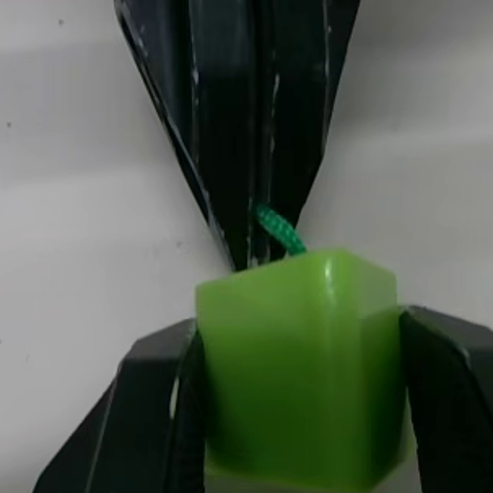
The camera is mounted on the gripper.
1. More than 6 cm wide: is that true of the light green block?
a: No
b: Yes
a: No
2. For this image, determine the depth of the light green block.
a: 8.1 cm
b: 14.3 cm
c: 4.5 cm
a: 8.1 cm
